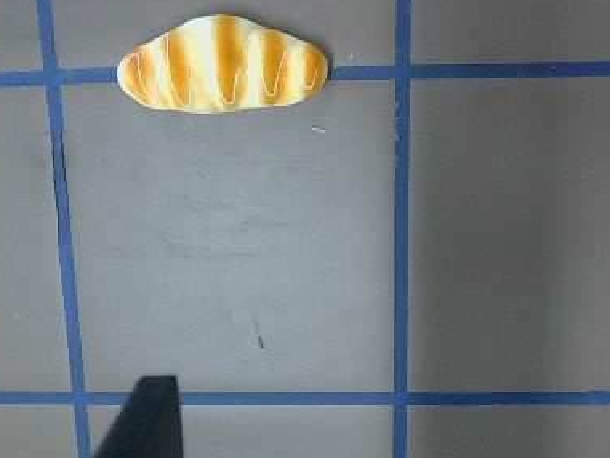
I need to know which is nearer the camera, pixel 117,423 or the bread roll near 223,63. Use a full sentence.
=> Comparing how far pixel 117,423 and the bread roll near 223,63 are from the camera, the nearer is pixel 117,423.
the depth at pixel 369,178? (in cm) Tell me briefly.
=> Along the camera's viewing axis, pixel 369,178 is 51.3 cm out.
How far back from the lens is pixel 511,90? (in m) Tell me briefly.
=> The camera is separated from pixel 511,90 by 0.490 m.
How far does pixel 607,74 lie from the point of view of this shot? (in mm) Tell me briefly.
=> Along the camera's viewing axis, pixel 607,74 is 481 mm out.
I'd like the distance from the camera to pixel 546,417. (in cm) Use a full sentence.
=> The estimated depth of pixel 546,417 from the camera is 54.6 cm.
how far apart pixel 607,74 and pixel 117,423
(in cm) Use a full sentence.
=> The segment joining pixel 607,74 and pixel 117,423 has a length of 44.5 cm.
